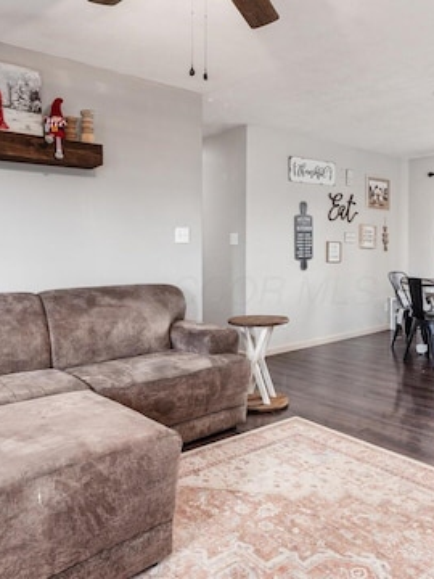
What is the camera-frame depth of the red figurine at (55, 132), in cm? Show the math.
Opposite edges: (59, 97), (56, 159)
Actual size parallel to the image plane ≈ 40.1 cm
Size in pixels = sqrt((59 - 56)^2 + (159 - 97)^2) = 62 px
Focal length ≈ 480 px
Depth = focal length * actual size / size in pixels = 480 * 40.1 / 62 = 310.5 cm
